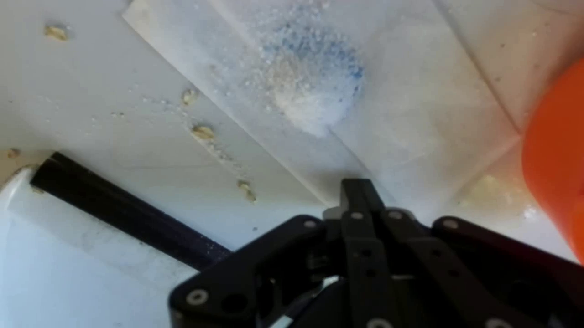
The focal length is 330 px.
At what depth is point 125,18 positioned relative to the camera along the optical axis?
13.7 centimetres

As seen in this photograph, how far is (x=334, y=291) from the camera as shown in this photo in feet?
0.30

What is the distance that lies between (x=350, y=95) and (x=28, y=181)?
0.513 ft

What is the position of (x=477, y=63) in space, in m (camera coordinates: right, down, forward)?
(0.083, -0.046, 0.151)

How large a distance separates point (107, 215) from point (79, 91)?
0.06m

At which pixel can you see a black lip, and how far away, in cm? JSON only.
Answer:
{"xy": [128, 212], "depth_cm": 17.1}

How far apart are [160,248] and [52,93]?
91 mm

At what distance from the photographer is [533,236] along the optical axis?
0.656 ft

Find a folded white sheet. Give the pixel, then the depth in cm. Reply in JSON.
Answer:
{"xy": [411, 132], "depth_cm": 16.5}

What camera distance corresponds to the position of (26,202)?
0.533ft

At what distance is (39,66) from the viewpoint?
0.14m

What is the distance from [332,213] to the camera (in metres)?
0.17

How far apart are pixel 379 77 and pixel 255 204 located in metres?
0.09

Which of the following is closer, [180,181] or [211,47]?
[211,47]

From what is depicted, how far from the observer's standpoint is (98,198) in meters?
0.17

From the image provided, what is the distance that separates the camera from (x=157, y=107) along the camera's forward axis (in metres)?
0.15

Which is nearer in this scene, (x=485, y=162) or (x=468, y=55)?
(x=468, y=55)

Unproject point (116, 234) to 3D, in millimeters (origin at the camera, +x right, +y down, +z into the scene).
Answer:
(-93, 36, 175)
